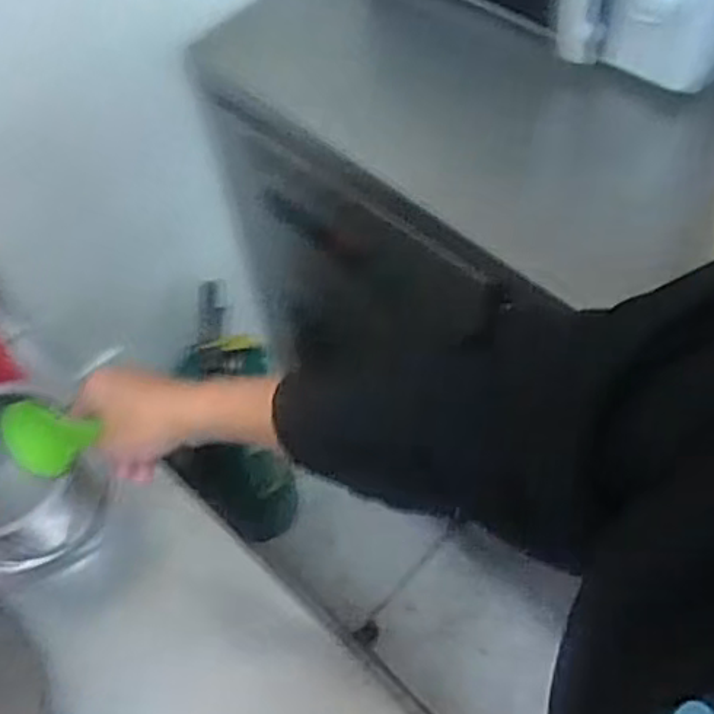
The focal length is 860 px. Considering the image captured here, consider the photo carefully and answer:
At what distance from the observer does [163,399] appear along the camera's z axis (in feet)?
1.773

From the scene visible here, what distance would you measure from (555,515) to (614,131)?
44.0 cm

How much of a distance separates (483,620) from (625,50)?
2.782 ft

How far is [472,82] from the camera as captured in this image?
2.752ft

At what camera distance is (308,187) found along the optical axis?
91.9cm

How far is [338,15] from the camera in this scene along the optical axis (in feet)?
2.924

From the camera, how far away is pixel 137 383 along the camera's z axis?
1.799 feet

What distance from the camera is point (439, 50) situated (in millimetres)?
862

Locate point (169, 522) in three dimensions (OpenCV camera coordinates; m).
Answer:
(-0.185, 0.160, 0.860)

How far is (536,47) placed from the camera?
818mm

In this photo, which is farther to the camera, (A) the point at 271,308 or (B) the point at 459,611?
(B) the point at 459,611

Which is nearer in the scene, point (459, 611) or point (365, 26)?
point (365, 26)

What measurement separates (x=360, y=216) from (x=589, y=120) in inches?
9.99

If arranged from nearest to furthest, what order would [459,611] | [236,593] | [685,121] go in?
[685,121], [236,593], [459,611]

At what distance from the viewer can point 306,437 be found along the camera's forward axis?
521 millimetres

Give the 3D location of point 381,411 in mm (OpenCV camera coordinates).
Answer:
(13, 31, 509)

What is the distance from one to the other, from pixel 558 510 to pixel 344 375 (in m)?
0.139

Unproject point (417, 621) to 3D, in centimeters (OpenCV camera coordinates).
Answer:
(8.6, 38.1, 130.4)

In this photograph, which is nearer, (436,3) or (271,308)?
(436,3)

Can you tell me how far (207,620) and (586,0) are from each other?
2.521 ft

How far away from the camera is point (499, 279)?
76.9cm

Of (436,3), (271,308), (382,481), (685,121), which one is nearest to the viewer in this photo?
(382,481)

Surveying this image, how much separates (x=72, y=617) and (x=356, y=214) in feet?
1.613
